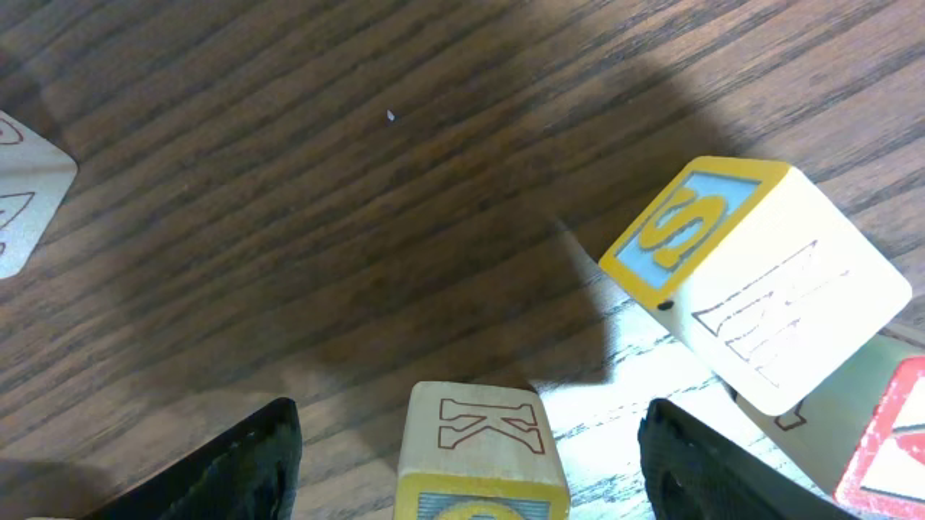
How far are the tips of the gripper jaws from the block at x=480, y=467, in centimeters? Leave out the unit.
1.6
